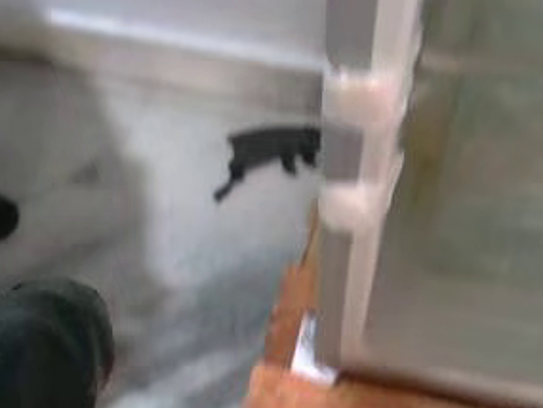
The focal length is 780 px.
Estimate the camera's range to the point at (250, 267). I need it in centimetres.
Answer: 86.8
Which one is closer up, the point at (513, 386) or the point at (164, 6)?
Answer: point at (513, 386)
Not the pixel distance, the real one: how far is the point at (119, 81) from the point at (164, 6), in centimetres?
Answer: 14.8
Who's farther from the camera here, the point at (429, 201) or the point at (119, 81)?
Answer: point at (119, 81)
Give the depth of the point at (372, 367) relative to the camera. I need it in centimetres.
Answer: 56.2
